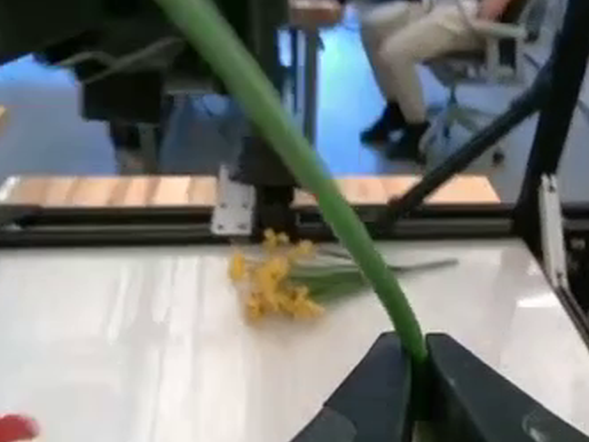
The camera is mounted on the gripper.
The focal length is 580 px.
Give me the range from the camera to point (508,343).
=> 26.0 inches
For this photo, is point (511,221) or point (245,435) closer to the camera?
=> point (245,435)
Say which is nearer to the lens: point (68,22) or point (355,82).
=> point (68,22)
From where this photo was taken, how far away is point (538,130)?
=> 29.4 inches
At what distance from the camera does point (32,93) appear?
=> 133.0 inches
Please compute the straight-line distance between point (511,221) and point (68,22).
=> 31.7 inches
